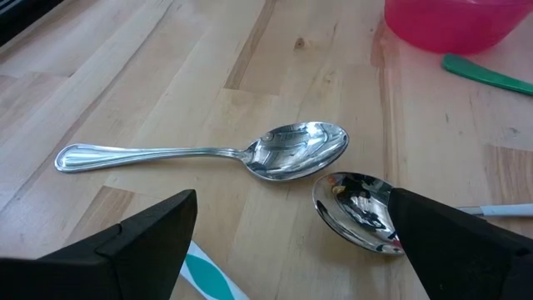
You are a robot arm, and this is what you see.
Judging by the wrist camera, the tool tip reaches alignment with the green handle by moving up.
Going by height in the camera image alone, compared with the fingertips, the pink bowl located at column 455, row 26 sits higher.
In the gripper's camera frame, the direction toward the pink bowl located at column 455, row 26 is up.
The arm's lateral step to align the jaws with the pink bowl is 12.2 centimeters right.
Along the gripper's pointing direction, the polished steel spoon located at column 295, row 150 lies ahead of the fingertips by 4.8 centimeters.
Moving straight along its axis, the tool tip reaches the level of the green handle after 12.4 centimeters.
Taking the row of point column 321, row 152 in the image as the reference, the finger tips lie below it.
